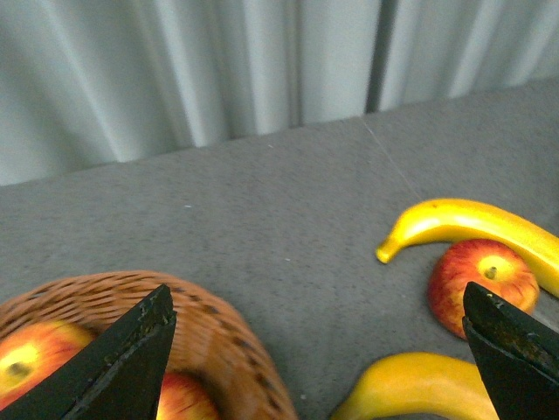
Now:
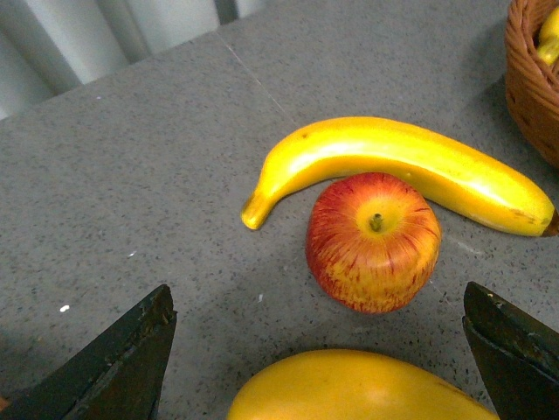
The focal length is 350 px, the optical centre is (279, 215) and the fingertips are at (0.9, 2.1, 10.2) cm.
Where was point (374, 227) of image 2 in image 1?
[490, 276]
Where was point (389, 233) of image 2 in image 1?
[501, 281]
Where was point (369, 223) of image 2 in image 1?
[487, 272]
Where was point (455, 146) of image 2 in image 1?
[550, 237]
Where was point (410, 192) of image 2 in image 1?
[518, 259]
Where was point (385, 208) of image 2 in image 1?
[500, 265]
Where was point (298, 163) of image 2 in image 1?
[426, 223]
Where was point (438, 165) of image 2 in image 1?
[536, 248]
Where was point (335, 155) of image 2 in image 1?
[456, 224]
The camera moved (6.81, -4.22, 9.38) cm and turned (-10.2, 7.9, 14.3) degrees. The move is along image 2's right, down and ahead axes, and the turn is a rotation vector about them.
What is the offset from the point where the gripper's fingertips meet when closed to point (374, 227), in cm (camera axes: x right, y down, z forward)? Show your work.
Same point in image 1: (490, 276)
Lens distortion: small
With the camera's turn undone = (490, 276) rotated by (10.2, -7.9, -14.3) degrees = (429, 167)
Shift in y = 167 − 227 = -60 px
Pixels from centre = 167 − 215 = -48 px
Depth = (focal length × move down − pixels from centre × move ahead) / shift = (350 × (-4.22) − (-48) × 9.38) / (-60) = (-1477 − (-450.24)) / (-60) = -1026.76 / (-60) = 17.1 cm
Right of the camera = (x − centre x) × depth / focal length = (374 − 279) × 17.1 / 350 = 4.6 cm
Down from the camera = (y − centre y) × depth / focal length = (227 − 215) × 17.1 / 350 = 0.6 cm
From the fingertips = (right, down, depth) − fingertips = (4.6, 0.6, 17.1) − (0.9, 2.1, 10.2) = (3.7, -1.5, 6.9) cm
Between the fingers? no
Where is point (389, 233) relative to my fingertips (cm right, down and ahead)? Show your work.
Same point in image 1: (501, 281)
Lens distortion: small
With the camera's turn undone = (501, 281) rotated by (10.2, -7.9, -14.3) degrees = (439, 169)
Shift in y = 169 − 233 = -64 px
Pixels from centre = 169 − 215 = -46 px
Depth = (focal length × move down − pixels from centre × move ahead) / shift = (350 × (-4.22) − (-46) × 9.38) / (-64) = (-1477 − (-431.48)) / (-64) = -1045.52 / (-64) = 16.3 cm
Right of the camera = (x − centre x) × depth / focal length = (389 − 279) × 16.3 / 350 = 5.1 cm
Down from the camera = (y − centre y) × depth / focal length = (233 − 215) × 16.3 / 350 = 0.8 cm
From the fingertips = (right, down, depth) − fingertips = (5.1, 0.8, 16.3) − (0.9, 2.1, 10.2) = (4.2, -1.3, 6.1) cm
Between the fingers? no
